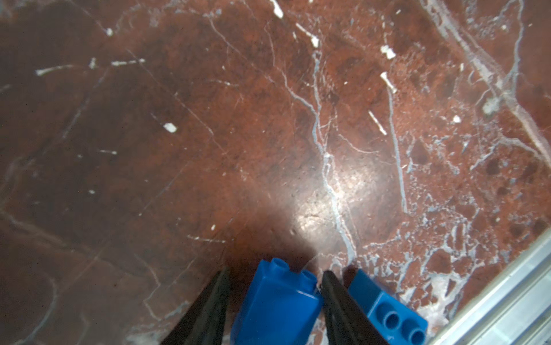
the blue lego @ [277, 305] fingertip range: 0.9cm
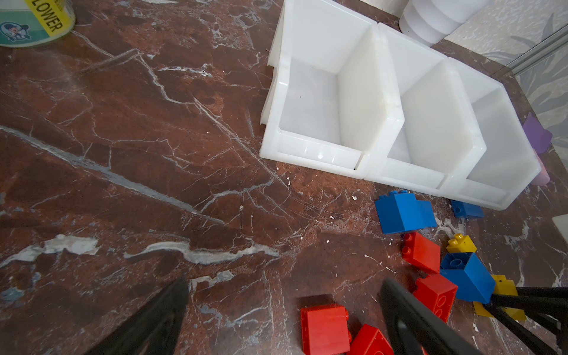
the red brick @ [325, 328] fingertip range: 11.2cm
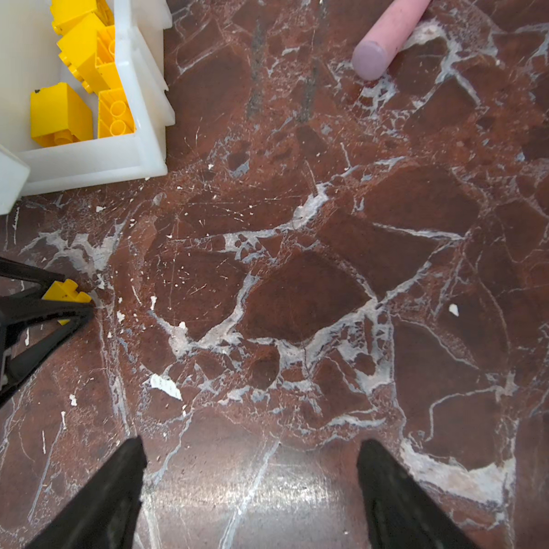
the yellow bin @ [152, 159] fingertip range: 18.3cm
